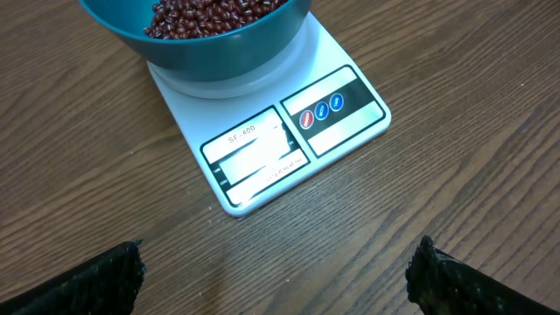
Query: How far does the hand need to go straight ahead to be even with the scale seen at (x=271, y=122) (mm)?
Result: 145
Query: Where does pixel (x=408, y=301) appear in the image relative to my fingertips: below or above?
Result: below
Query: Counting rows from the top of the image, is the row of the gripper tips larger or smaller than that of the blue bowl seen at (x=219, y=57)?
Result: larger
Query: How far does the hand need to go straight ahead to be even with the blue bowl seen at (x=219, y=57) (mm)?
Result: 110
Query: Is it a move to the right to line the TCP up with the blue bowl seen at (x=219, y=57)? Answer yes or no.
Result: no
